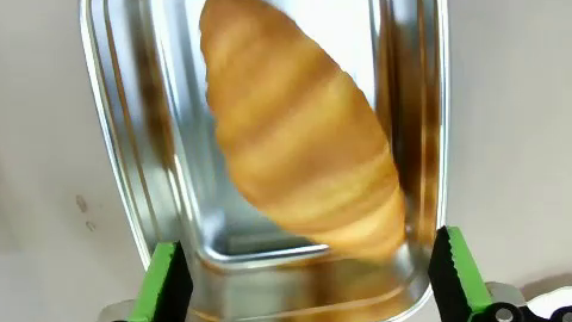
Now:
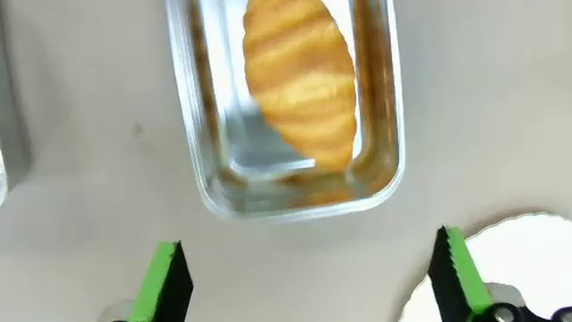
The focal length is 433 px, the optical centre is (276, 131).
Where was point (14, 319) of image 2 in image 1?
out of view
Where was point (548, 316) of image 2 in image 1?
out of view
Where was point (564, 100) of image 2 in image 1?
out of view
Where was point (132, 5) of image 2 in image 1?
[58, 43]
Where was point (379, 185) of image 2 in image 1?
[400, 298]
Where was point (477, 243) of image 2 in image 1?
out of view
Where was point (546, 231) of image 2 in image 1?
out of view
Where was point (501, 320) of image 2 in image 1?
on the gripper
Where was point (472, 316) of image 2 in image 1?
on the gripper
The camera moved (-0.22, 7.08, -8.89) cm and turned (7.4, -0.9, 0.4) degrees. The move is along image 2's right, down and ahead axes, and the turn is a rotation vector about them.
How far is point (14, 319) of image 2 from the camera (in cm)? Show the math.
Match in image 1: out of view, so can't triangulate
Estimated depth ≈ 34.4 cm
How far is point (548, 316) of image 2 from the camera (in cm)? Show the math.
Match in image 1: out of view, so can't triangulate
Estimated depth ≈ 35.4 cm
